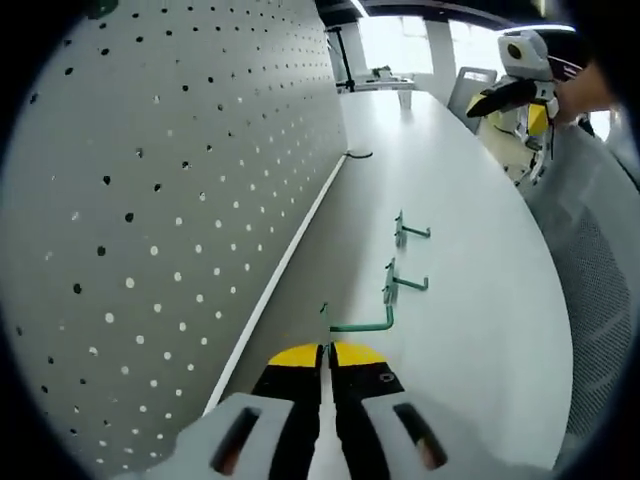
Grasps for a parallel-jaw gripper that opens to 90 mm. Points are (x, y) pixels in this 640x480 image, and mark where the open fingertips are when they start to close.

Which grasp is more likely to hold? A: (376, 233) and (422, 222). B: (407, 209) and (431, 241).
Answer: A

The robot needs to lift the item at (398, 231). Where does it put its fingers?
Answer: [[391, 214], [414, 247]]

